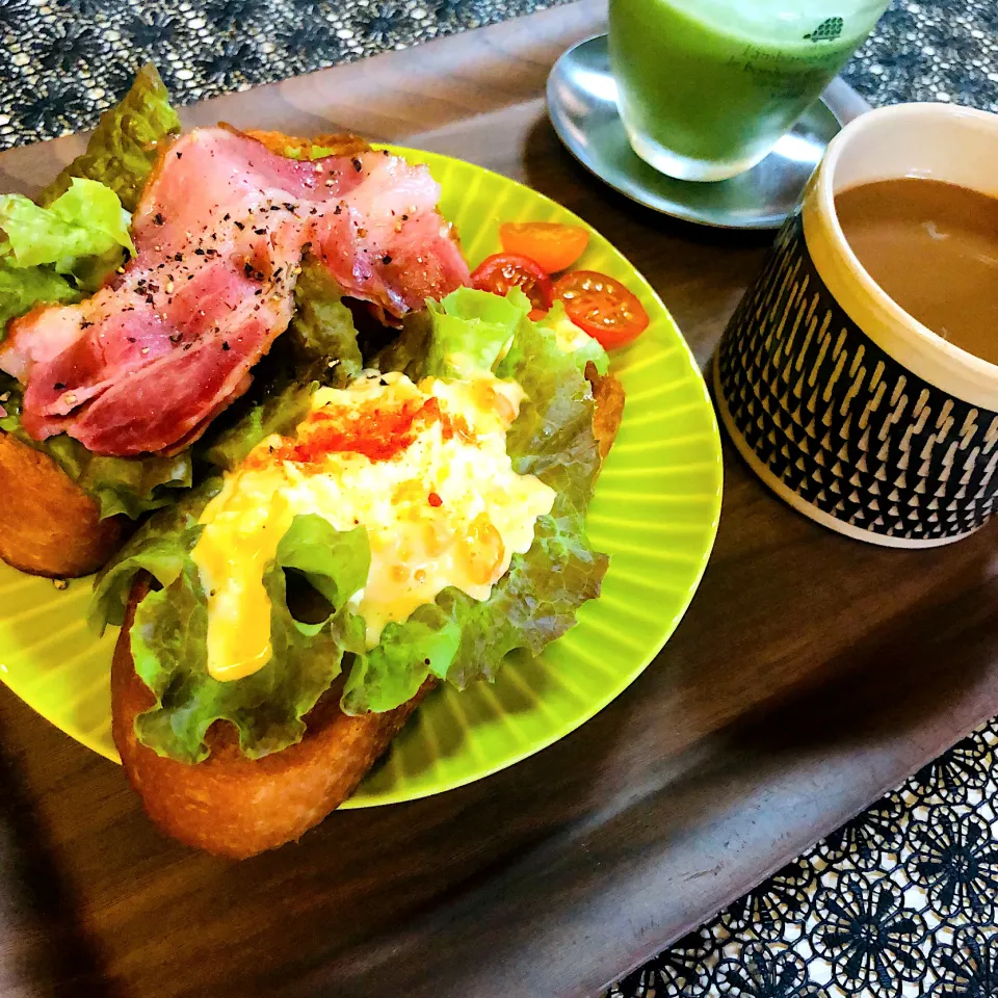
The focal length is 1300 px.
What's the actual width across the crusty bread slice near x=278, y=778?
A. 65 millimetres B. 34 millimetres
A.
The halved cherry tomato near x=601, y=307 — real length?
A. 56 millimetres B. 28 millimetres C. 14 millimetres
B.
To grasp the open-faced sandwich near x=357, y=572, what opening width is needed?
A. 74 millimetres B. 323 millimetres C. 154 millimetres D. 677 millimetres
A.
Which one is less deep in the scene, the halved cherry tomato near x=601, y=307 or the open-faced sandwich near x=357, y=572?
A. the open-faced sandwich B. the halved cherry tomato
A.
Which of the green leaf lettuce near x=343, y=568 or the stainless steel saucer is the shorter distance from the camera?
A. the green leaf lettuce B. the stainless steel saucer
A.
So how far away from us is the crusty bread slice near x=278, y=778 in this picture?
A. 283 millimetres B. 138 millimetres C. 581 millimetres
A.
